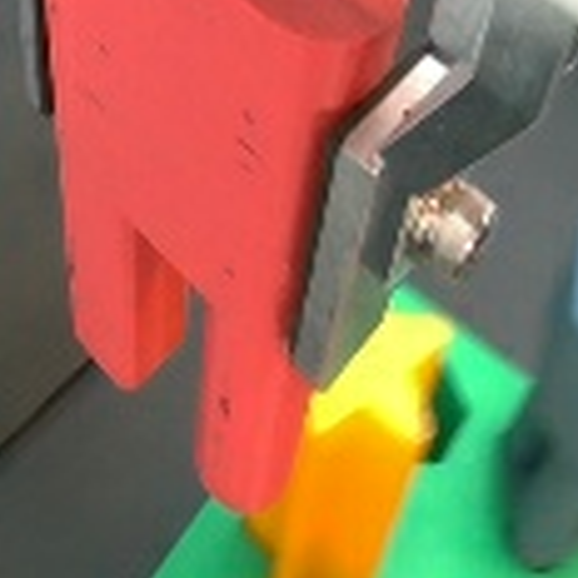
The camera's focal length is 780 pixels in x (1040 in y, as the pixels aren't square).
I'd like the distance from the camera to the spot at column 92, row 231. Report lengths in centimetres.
About 17.7 centimetres from the camera.

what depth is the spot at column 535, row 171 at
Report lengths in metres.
About 0.533 metres from the camera.

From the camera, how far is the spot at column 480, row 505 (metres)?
About 0.345 metres.

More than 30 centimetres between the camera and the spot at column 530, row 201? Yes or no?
yes

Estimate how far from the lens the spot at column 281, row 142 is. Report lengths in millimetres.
124 millimetres, roughly.

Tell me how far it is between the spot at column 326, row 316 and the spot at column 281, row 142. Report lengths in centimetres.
My estimate is 2.6 centimetres.

